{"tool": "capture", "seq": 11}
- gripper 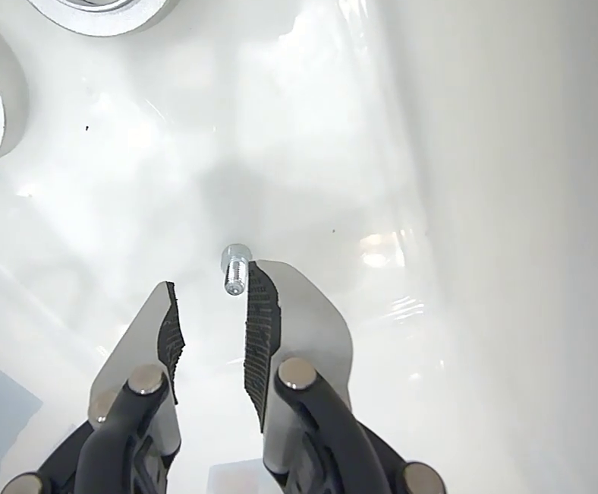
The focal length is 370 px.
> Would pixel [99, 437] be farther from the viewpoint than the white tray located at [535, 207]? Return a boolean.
false
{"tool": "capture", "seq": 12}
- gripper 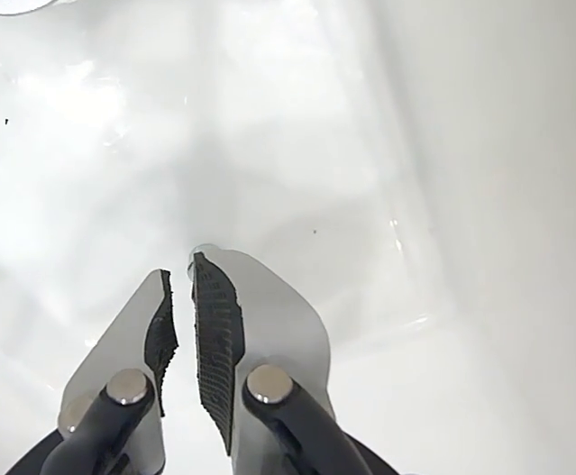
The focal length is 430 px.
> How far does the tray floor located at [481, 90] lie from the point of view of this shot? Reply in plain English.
The tray floor located at [481, 90] appears at a camera distance of 119mm.
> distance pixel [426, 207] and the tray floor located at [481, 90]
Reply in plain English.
In the real scene, pixel [426, 207] and the tray floor located at [481, 90] are separated by 35mm, point to point.
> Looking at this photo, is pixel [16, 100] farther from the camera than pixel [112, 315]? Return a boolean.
false
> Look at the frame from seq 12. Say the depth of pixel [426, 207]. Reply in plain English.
The distance between the camera and pixel [426, 207] comes out to 138mm.
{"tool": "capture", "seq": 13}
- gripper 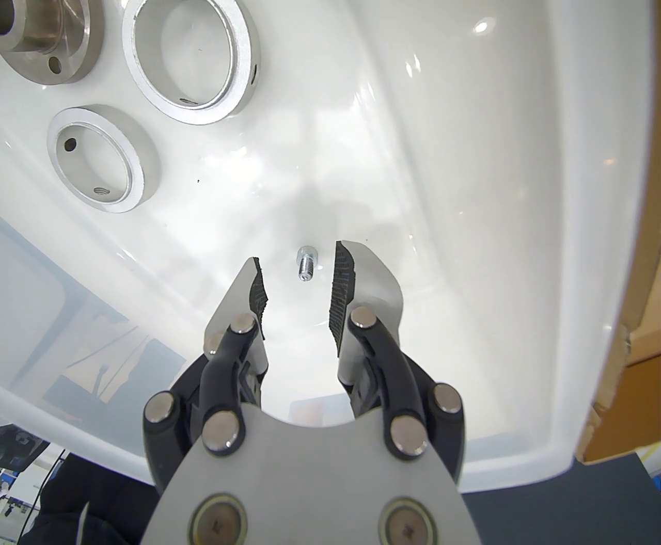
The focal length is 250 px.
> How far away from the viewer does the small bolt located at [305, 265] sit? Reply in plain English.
Seen from the camera, the small bolt located at [305, 265] lies at a depth of 145mm.
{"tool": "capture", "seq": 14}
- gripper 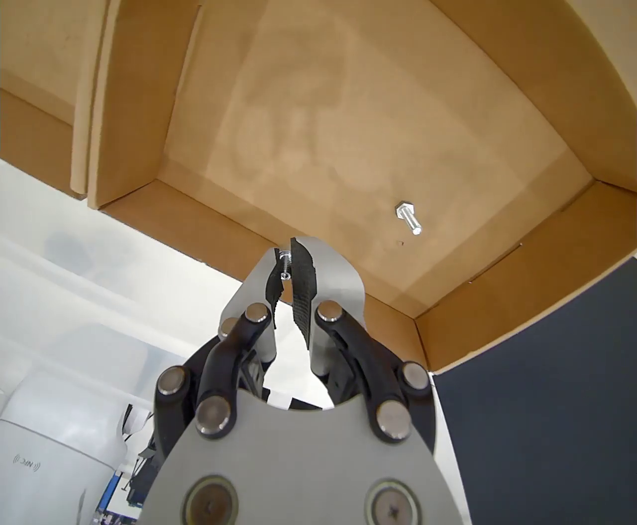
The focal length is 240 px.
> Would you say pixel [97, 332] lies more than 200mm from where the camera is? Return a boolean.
true
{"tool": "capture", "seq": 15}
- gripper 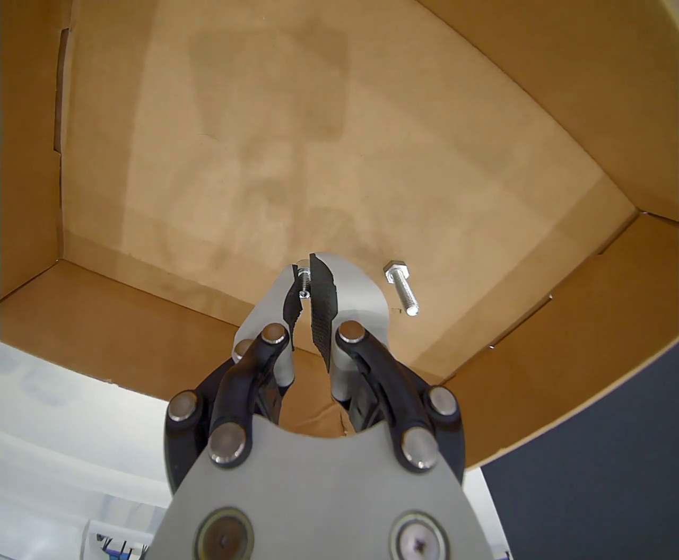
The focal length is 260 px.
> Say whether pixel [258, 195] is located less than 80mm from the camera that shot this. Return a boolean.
false
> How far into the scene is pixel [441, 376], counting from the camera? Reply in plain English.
Measured from the camera, pixel [441, 376] is 214mm away.
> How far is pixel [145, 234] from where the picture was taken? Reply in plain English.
From the viewpoint of this photo, pixel [145, 234] is 149mm away.
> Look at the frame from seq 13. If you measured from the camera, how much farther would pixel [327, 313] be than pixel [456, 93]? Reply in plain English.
Along the viewing axis, pixel [327, 313] lies beyond pixel [456, 93] by 87mm.
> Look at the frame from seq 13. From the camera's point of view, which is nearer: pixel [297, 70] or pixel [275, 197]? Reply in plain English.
Of pixel [297, 70] and pixel [275, 197], the camera is closer to pixel [297, 70].
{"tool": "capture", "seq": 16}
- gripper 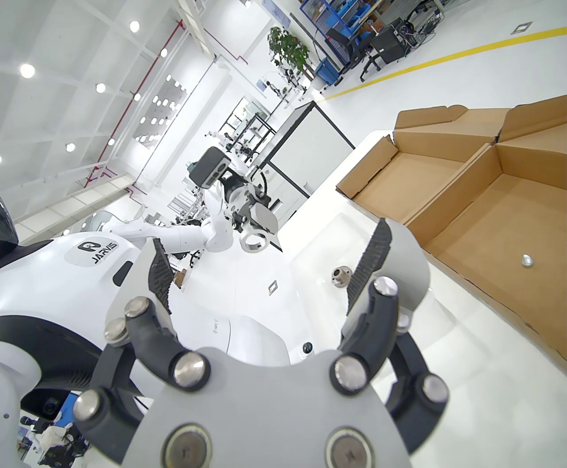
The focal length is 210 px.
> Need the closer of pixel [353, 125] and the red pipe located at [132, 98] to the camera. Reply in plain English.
Looking at pixel [353, 125] and the red pipe located at [132, 98], the camera sits closer to pixel [353, 125].
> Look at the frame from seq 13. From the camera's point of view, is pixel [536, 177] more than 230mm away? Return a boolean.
false
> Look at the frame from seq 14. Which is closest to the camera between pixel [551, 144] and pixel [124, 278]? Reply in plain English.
Weighing pixel [551, 144] against pixel [124, 278] for camera distance, the nearer is pixel [551, 144].
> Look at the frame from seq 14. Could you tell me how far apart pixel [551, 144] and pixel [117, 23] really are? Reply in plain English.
Taking depth into account, pixel [551, 144] and pixel [117, 23] are 272mm apart.
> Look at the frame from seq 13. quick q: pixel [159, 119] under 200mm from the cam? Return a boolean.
true
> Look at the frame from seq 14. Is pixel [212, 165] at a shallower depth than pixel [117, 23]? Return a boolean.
false
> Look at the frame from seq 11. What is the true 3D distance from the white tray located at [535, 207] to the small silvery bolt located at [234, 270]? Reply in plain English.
The distance from the white tray located at [535, 207] to the small silvery bolt located at [234, 270] is 117mm.
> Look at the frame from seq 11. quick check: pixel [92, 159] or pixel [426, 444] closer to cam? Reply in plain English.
Of pixel [426, 444] and pixel [92, 159], the one nearer the lens is pixel [92, 159].
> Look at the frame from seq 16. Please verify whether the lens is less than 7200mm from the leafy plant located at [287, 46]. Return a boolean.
true
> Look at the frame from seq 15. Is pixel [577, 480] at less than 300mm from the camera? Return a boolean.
false
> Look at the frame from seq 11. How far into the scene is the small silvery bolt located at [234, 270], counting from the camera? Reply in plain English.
The distance between the lens and the small silvery bolt located at [234, 270] is 146mm.
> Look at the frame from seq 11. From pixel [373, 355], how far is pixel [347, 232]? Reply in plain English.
Pixel [347, 232] lies at a distance from pixel [373, 355] of about 77mm.
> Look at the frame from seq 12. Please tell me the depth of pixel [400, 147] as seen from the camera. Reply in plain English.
From where the picture was taken, pixel [400, 147] is about 126mm away.
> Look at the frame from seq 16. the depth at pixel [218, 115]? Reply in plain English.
The distance between the camera and pixel [218, 115] comes out to 5563mm.
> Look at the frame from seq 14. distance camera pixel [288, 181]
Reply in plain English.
The depth of pixel [288, 181] is 197mm.
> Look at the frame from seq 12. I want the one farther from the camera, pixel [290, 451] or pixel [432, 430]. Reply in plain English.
Seen from the camera, of pixel [290, 451] and pixel [432, 430] the further one is pixel [432, 430].
